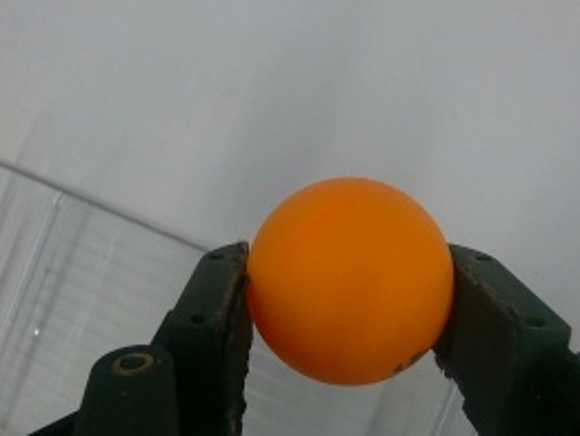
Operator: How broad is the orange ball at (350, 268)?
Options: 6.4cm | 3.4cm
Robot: 3.4cm
